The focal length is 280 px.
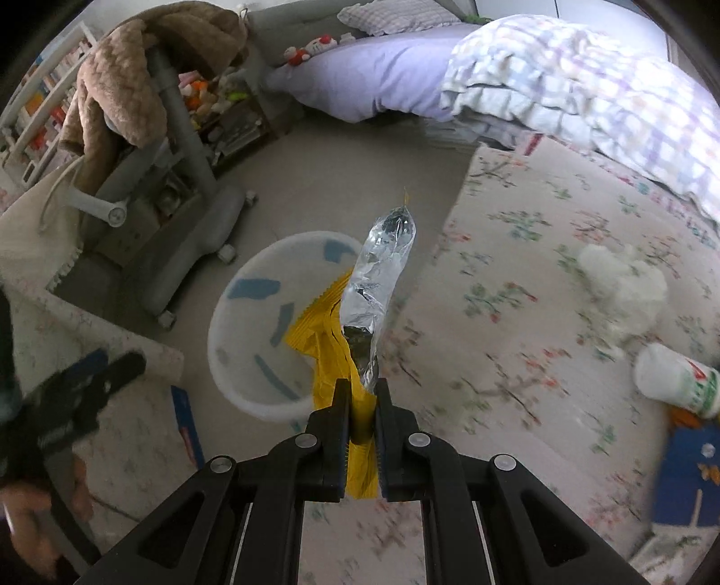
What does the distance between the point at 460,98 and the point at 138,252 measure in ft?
5.29

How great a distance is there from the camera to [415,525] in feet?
0.42

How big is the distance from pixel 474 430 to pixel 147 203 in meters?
1.70

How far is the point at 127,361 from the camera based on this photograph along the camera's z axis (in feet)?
0.43

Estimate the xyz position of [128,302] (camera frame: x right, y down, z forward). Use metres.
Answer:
(-1.126, -0.070, 0.984)

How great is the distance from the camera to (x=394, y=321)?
20.1 cm

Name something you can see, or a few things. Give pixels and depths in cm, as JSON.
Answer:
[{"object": "bin", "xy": [266, 324], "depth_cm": 33.5}, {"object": "yellow wrapper", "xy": [356, 342], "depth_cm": 10.3}]

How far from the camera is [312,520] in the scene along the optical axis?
14.4 cm

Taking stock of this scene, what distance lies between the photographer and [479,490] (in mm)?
61

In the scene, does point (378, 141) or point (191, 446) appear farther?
point (378, 141)

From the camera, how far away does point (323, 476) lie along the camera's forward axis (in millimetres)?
65

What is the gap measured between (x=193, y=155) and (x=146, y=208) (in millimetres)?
729

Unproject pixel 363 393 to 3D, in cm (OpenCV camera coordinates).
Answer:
(0.0, 2.8, 9.8)

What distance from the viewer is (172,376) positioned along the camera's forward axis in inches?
19.95

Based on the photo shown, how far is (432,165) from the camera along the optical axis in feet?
2.50

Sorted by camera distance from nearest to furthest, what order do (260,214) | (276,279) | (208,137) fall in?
(276,279), (260,214), (208,137)

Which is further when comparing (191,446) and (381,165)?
(381,165)

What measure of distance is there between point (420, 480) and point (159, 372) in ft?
2.05
